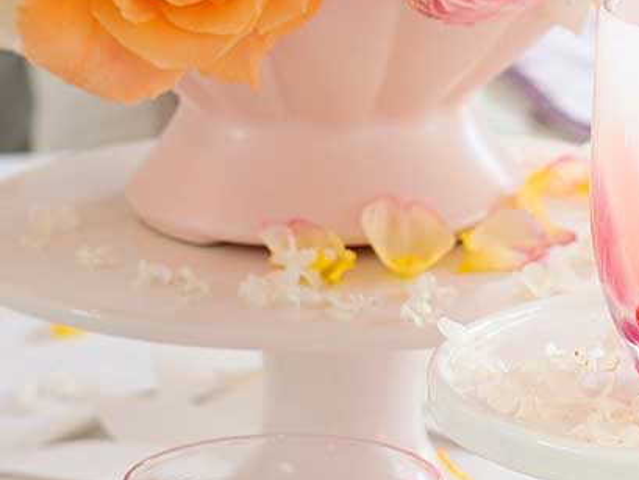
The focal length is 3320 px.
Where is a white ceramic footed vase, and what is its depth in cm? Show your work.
Pixel: (338, 121)
Edges: (132, 204), (555, 17)
Span in pixels = √((555 − 132)² + (204 − 17)²) = 462 px
Physical span ≈ 13.5 cm
Depth = focal length × physical span ÷ span in pixels = 3320 × 13.5 ÷ 462 = 97.0 cm
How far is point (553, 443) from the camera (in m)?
0.73
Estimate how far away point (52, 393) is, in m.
1.14
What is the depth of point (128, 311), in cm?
90.4
